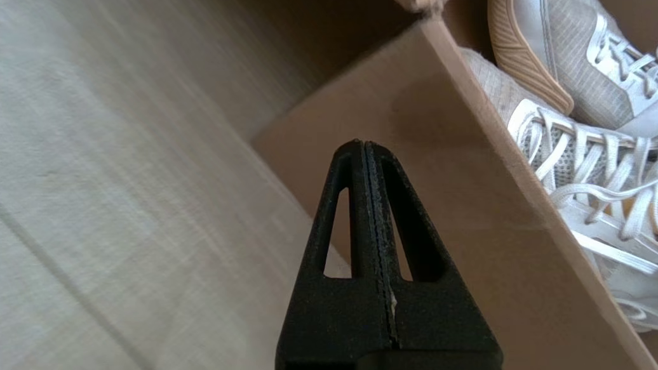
1. I'd like to know the distance between the spot at pixel 620,211 and the spot at pixel 640,26. [centimeters] Leave out the unit.
19.9
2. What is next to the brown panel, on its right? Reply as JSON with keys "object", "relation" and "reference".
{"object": "shoes with white laces", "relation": "next to", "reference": "brown panel"}
3. Q: distance between the spot at pixel 531,74 and the spot near 467,192 in centimeters? Leave out the unit.
15.6
4. Find which of the spot at pixel 633,77 and the spot at pixel 561,319 lies farther from the camera.
spot at pixel 633,77
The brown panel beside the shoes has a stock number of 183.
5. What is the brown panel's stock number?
The brown panel's stock number is 183.
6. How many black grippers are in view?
There is one black gripper in view.
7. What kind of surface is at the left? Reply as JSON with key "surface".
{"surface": "light wood-look floor"}
8. Can you tell if the spot near 467,192 is closer to the camera than the spot at pixel 620,211?
Yes
